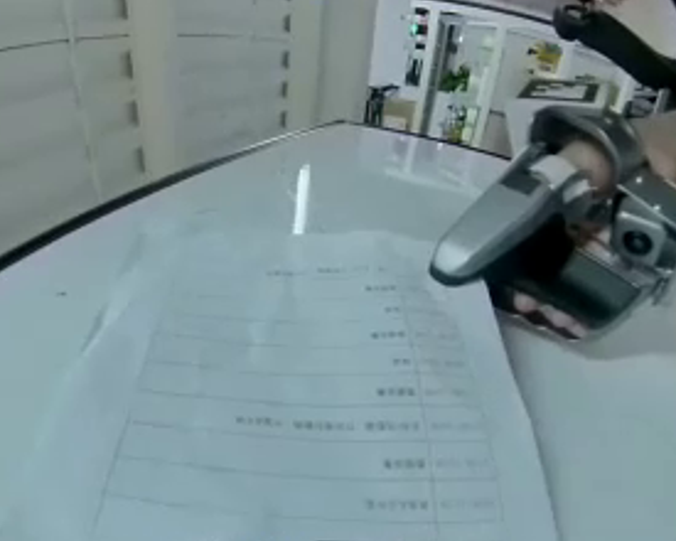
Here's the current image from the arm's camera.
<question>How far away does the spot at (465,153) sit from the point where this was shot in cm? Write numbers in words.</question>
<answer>seventy-three centimetres</answer>
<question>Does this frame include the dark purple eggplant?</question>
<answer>no</answer>
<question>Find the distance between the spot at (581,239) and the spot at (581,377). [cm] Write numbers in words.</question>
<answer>eight centimetres</answer>
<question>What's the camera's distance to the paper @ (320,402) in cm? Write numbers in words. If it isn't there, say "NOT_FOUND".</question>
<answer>sixteen centimetres</answer>
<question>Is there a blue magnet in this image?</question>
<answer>no</answer>
